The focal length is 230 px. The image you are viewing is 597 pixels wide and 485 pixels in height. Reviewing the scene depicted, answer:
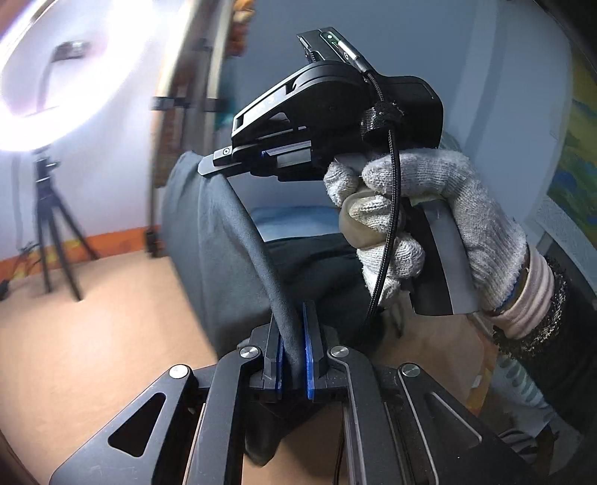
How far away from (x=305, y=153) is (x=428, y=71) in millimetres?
622

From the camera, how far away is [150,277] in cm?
31.5

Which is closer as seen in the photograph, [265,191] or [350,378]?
[350,378]

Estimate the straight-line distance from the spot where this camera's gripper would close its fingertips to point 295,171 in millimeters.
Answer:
92

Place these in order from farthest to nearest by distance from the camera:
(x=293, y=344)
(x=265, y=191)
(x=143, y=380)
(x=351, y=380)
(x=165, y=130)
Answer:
1. (x=265, y=191)
2. (x=165, y=130)
3. (x=143, y=380)
4. (x=293, y=344)
5. (x=351, y=380)

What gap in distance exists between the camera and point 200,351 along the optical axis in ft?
0.814

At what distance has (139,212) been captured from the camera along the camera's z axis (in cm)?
35.4

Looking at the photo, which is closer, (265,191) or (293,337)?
(293,337)

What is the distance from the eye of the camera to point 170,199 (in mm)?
185

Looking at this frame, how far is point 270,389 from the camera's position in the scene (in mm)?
69

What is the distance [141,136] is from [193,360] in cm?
34.5

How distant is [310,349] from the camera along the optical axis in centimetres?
8.5

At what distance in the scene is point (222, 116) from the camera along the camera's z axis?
0.270 metres

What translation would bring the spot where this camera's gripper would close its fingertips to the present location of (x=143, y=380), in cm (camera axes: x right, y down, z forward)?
(-17.7, 12.0, 6.1)

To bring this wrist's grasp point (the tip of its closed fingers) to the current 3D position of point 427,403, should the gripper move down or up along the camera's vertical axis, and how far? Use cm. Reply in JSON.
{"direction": "down", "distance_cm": 2.0}

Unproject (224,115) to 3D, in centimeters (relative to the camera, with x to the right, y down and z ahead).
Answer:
(-9.7, -18.2, 26.9)

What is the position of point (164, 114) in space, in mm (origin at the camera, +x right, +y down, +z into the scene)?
(-180, -183, 241)

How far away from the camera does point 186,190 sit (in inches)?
6.73

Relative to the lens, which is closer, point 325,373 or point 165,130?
point 325,373

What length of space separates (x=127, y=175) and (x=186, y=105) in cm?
16.7

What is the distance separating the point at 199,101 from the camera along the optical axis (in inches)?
9.80

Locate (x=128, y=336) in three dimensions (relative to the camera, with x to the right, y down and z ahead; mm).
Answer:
(-221, 118, 230)

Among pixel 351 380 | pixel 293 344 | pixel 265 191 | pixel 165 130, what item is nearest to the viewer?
pixel 351 380

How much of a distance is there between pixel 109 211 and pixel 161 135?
18.5cm

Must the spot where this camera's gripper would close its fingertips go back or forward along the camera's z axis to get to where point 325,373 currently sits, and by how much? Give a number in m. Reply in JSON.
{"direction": "back", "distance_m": 0.055}

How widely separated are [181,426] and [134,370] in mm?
234

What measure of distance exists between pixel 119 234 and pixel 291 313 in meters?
0.411
